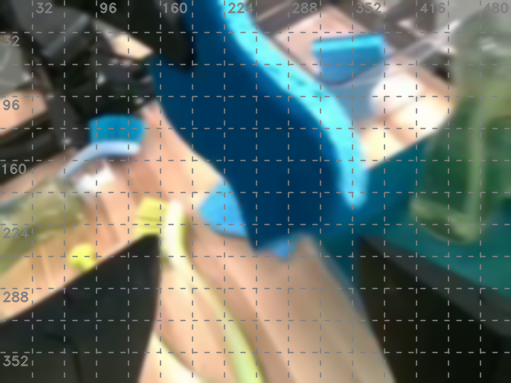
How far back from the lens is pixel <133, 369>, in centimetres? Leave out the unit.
8.4

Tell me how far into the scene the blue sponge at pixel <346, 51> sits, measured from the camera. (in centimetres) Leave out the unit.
39.5

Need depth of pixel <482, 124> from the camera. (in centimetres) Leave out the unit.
27.7

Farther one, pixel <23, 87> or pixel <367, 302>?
pixel <23, 87>

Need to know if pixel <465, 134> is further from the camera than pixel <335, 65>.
no

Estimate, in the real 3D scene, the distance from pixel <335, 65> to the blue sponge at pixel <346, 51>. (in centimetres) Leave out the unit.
1.8

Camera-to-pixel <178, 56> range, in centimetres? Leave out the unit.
17.2

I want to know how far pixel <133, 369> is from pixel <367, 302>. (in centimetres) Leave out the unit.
5.5

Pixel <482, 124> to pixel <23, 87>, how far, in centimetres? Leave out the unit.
64.1

